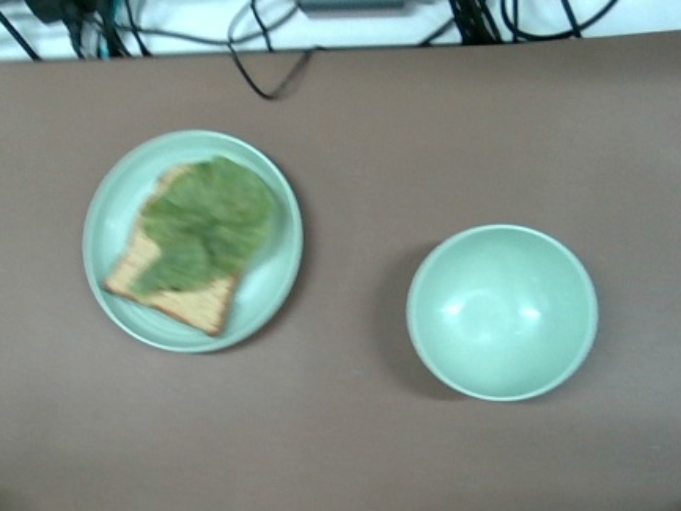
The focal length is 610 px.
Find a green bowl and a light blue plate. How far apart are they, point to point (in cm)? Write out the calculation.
Green bowl: at (500, 299), depth ≈ 49.8 cm
Light blue plate: at (269, 277), depth ≈ 53.7 cm
Gap in the image plane ≈ 19.0 cm
Depth gap = 53.7 − 49.8 = 3.9 cm
Straight-line distance = √(gap in the image plane² + depth gap²) = √(19.0² + 3.9²) = 19.4 cm
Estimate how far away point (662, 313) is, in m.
0.485
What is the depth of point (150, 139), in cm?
57.8
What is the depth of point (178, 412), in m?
0.557
